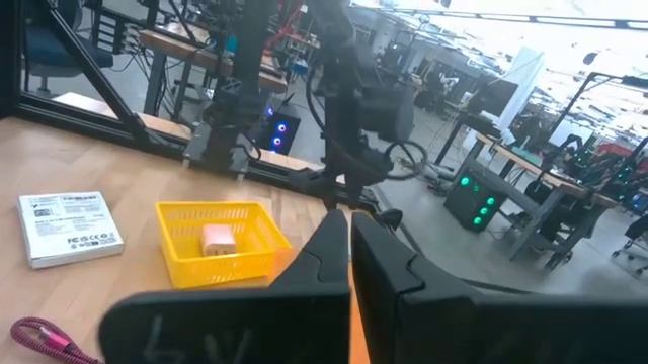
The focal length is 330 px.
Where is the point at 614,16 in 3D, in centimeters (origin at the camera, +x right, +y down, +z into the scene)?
(349.1, -196.9, 390.9)

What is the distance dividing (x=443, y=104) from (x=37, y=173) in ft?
16.992

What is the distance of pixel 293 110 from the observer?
3.116 m

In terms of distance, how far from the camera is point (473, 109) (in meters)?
4.384

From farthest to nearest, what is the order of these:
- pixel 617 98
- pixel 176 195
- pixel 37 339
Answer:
pixel 617 98
pixel 176 195
pixel 37 339

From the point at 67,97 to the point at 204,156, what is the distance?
1.109 feet

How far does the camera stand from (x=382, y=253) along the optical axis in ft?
0.256

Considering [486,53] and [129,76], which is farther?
[486,53]

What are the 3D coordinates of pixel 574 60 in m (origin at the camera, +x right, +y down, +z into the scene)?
(3.229, -1.549, 4.167)

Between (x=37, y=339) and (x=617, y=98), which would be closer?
(x=37, y=339)

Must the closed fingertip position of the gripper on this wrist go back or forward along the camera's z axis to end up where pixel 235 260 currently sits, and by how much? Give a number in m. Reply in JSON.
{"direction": "forward", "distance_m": 0.284}

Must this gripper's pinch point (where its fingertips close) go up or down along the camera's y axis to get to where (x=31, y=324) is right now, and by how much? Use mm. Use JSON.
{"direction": "down", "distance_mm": 106}

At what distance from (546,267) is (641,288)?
5.330ft

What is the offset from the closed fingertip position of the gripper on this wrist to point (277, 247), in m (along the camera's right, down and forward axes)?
(-0.072, 0.072, 0.342)

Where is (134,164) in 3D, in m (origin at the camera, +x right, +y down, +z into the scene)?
(-0.332, -0.030, 0.577)

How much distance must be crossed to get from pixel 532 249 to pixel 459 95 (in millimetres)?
2396

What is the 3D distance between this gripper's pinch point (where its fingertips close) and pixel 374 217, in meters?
0.650

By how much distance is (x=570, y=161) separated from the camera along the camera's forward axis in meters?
3.424

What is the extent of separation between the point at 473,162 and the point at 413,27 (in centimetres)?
245.5

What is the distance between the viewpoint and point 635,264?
413.4 cm

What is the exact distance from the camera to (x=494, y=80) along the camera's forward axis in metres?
4.369

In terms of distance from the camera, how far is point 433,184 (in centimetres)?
430.1

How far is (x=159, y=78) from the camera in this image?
1.830 m

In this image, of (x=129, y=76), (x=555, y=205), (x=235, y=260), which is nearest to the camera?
(x=235, y=260)

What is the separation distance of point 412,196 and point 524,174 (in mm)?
1269

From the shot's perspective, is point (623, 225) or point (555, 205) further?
point (623, 225)

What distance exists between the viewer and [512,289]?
265.5cm
